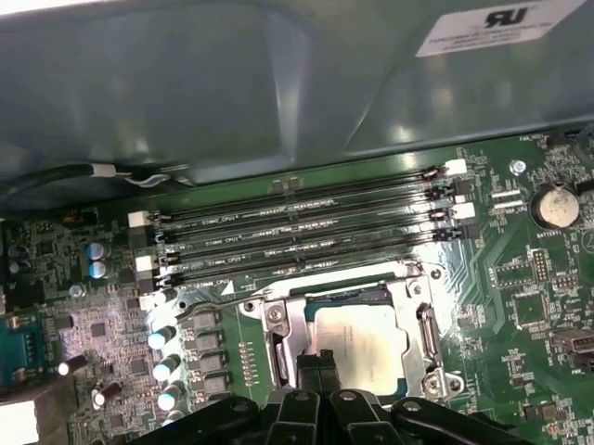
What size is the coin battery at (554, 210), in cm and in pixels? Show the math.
Real span ≈ 2.3 cm
Endpoints: (554, 183), (554, 228)
Span in the image = 228 - 183 = 45 px
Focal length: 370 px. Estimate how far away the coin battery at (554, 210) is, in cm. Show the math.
Distance = focal length × real span / span in the image = 370 × 2.3 / 45 = 18.9 cm
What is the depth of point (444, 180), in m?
0.177
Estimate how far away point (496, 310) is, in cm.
18.4
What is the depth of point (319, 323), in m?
0.174
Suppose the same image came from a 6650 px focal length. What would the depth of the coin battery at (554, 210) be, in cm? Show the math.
Distance = focal length × real span / span in the image = 6650 × 2.3 / 45 = 339.9 cm
